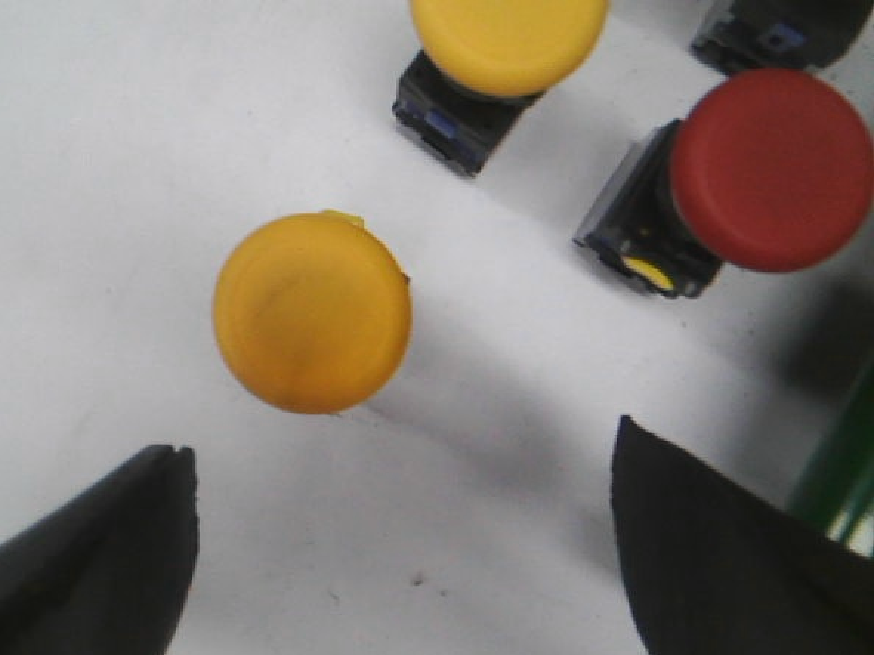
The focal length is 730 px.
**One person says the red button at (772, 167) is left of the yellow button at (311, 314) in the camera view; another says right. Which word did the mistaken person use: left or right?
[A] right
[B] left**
B

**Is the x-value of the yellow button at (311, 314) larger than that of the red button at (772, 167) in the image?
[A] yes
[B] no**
B

